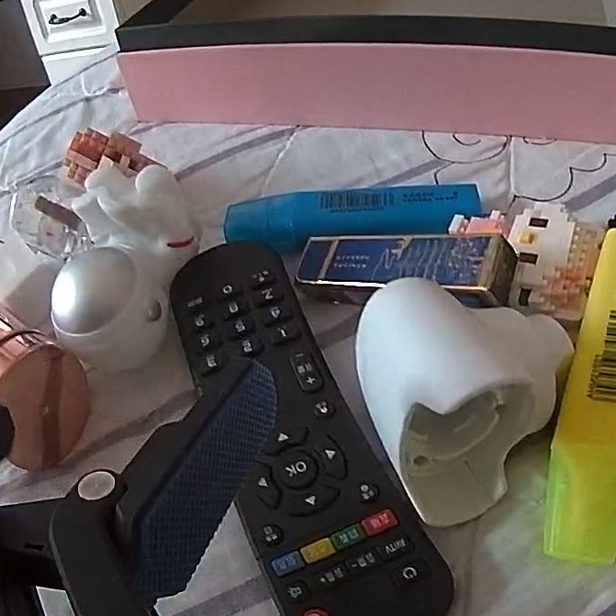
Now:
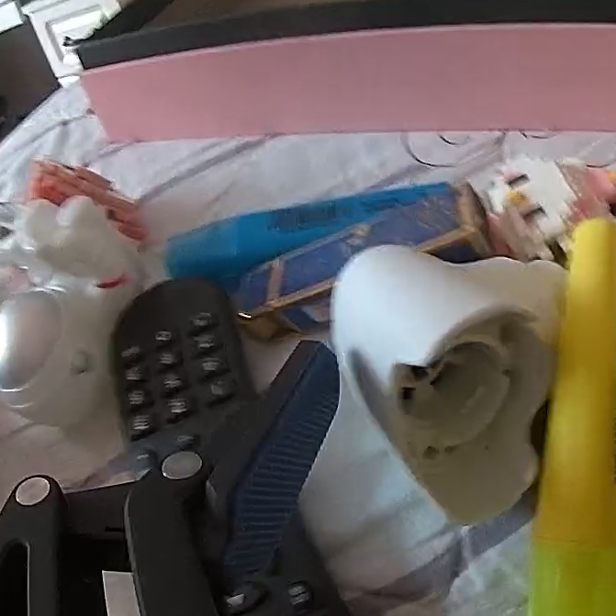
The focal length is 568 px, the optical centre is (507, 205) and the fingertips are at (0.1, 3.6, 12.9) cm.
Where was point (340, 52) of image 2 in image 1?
[364, 59]
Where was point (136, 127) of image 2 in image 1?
[168, 108]
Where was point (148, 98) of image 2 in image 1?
[182, 83]
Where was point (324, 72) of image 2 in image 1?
[356, 76]
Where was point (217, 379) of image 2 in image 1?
[281, 324]
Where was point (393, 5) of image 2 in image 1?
[412, 23]
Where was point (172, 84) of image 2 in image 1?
[206, 73]
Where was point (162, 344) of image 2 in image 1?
[227, 296]
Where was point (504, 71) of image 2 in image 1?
[513, 88]
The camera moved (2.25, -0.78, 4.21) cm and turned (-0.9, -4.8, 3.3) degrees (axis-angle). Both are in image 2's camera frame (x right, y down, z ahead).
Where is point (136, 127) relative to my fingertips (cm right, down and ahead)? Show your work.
Same point in image 1: (168, 108)
Lens distortion: too large to triangulate
Estimated depth: about 24.7 cm
Right of the camera: about -19.3 cm
Down from the camera: about -4.1 cm
Offset = (right, down, depth) - fingertips = (-19.3, -4.1, 24.7) - (0.1, 3.6, 12.9) = (-19.4, -7.7, 11.8) cm
Between the fingers? no
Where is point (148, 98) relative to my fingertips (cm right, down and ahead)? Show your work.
Same point in image 1: (182, 83)
Lens distortion: too large to triangulate
Estimated depth: about 23.4 cm
Right of the camera: about -17.6 cm
Down from the camera: about -5.2 cm
Offset = (right, down, depth) - fingertips = (-17.6, -5.2, 23.4) - (0.1, 3.6, 12.9) = (-17.7, -8.8, 10.5) cm
Between the fingers? no
